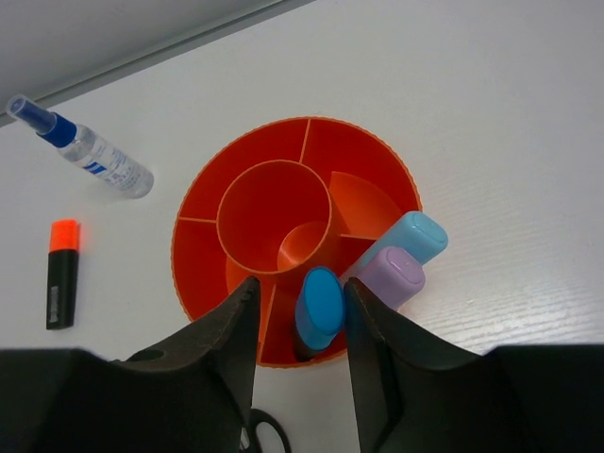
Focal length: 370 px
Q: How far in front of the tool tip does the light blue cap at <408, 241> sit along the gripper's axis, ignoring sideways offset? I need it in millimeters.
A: Close to 17 mm.
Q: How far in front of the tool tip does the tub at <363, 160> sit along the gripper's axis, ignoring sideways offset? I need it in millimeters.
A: Close to 116 mm.
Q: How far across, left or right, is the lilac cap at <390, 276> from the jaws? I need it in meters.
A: 0.035 m right to line up with the lilac cap at <390, 276>.
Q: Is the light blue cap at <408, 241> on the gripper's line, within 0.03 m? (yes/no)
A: no
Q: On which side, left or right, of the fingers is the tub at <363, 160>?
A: Pretty sure it's right.
